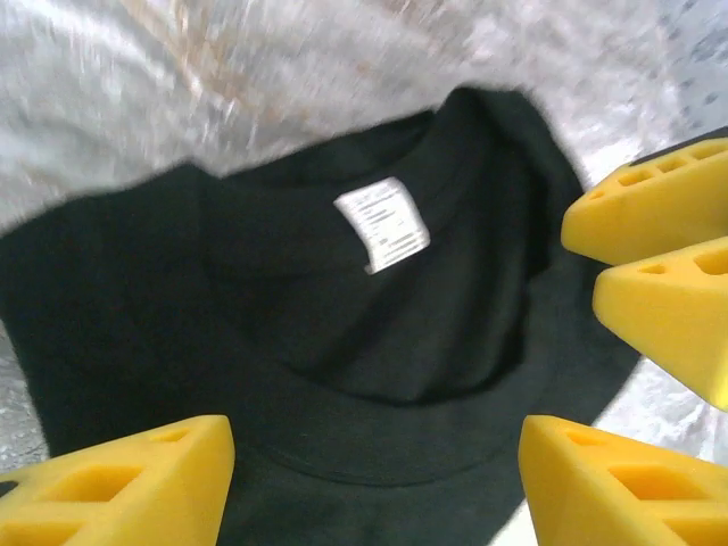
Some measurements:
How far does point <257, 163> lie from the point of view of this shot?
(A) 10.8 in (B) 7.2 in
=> B
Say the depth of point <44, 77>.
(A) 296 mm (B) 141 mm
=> B
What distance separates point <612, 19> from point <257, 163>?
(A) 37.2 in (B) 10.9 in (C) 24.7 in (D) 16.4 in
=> D
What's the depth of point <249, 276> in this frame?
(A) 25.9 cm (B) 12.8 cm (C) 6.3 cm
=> B
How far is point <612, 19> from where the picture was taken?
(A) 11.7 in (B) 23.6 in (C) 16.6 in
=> C
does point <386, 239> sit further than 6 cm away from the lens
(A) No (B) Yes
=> B
